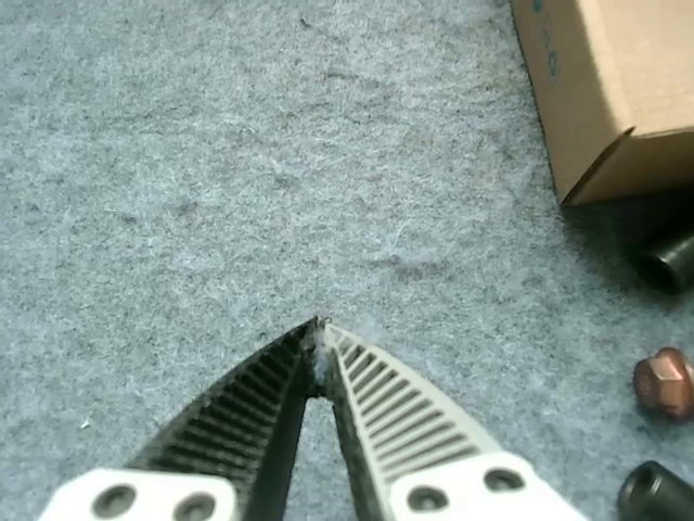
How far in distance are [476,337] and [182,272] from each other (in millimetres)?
108

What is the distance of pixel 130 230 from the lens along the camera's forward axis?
192mm

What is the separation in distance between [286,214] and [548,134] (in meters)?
0.095

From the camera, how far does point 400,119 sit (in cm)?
18.2

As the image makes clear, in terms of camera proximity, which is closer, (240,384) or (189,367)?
(240,384)

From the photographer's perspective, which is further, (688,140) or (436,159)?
(436,159)

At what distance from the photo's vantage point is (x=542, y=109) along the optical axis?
16.7cm

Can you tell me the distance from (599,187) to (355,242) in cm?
7.9

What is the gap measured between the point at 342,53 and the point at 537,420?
150 mm

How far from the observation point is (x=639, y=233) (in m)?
0.158

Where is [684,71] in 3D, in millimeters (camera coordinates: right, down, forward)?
(81, -45, 116)

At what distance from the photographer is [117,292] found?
0.612ft

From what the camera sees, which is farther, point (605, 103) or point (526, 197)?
point (526, 197)

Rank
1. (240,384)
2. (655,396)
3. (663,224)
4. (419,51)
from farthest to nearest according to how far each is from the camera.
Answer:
(419,51)
(663,224)
(655,396)
(240,384)

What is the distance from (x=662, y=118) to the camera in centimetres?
11.5

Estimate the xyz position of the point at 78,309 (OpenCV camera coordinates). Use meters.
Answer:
(-0.102, 0.019, 0.188)

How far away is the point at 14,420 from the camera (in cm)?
18.2

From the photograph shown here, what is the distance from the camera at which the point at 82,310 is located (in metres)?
0.187

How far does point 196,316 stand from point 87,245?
56mm

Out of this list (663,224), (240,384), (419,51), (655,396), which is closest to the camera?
(240,384)

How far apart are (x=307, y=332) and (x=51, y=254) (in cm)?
13.1

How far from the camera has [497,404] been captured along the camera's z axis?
15.4 centimetres

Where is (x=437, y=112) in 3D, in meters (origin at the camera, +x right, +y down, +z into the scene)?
(0.033, -0.054, 0.180)
